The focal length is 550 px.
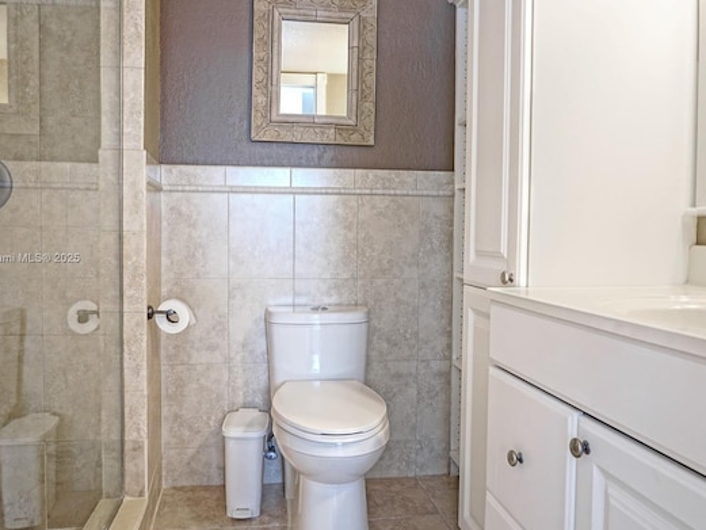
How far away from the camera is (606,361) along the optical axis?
0.85 m

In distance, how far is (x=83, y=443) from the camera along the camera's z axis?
1613mm

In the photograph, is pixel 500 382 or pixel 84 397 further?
pixel 84 397

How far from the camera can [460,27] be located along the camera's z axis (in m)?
2.17

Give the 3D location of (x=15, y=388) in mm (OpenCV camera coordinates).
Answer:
(-878, 321, 1406)

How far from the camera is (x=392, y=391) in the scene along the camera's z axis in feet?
7.53

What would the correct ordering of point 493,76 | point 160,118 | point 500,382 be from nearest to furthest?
point 500,382 → point 493,76 → point 160,118

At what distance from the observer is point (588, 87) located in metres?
1.36

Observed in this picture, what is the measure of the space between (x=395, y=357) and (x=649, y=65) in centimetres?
139

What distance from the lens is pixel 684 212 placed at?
4.64ft

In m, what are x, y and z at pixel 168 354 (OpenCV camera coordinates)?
(-0.73, 0.35, 2.14)

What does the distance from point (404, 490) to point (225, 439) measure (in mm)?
761

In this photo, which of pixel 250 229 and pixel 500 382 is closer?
pixel 500 382

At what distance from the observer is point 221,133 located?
7.01ft

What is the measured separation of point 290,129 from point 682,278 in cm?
144

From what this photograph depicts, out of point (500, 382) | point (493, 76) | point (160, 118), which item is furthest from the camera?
point (160, 118)

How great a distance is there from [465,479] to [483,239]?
73 centimetres

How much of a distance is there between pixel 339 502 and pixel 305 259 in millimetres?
929

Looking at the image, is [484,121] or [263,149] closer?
[484,121]

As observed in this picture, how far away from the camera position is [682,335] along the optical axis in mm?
703

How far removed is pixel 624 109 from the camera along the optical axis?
1.37 metres

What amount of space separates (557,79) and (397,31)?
1.07m

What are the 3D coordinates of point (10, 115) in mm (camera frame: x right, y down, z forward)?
(-886, -385, 1388)
